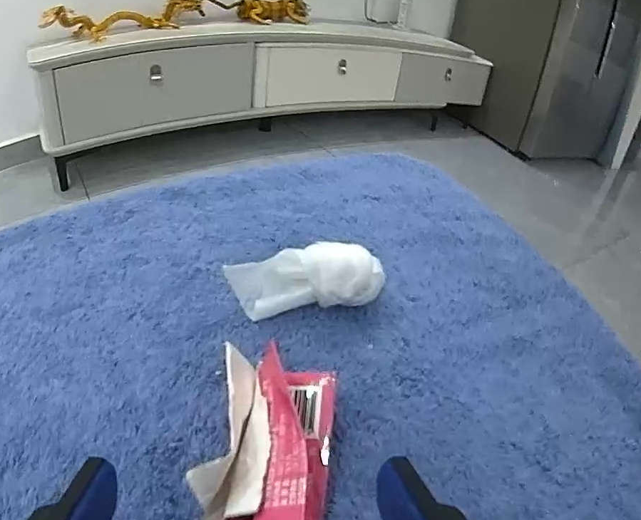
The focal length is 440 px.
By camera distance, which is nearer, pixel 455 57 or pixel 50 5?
pixel 50 5

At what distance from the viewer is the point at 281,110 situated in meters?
1.42

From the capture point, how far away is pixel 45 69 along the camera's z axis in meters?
0.89

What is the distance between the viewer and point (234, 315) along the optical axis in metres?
0.20

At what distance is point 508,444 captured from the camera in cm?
17.5

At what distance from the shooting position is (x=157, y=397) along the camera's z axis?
0.538ft

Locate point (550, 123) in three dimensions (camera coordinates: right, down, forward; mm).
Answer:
(1099, -687, 1811)

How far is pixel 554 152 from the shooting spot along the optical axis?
197.9cm

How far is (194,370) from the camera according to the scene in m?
0.18

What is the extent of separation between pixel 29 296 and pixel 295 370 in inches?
5.68

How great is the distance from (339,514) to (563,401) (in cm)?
14.0

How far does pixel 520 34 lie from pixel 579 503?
2.06m

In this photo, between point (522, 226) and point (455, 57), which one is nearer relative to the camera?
point (522, 226)

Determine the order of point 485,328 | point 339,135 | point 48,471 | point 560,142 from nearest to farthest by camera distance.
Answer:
1. point 48,471
2. point 485,328
3. point 339,135
4. point 560,142

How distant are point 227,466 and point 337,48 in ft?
4.90

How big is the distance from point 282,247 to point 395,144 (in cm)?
153.3

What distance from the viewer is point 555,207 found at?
159.7 centimetres

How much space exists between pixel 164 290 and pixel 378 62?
1538 mm

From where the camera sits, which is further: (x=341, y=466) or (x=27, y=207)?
(x=27, y=207)

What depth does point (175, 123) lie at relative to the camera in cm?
122.6

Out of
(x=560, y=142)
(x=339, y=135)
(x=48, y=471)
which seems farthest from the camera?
(x=560, y=142)

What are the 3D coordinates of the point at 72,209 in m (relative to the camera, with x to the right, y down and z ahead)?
(-0.157, -0.039, 0.250)

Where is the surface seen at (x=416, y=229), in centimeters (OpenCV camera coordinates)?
(6.4, -2.2, 28.9)
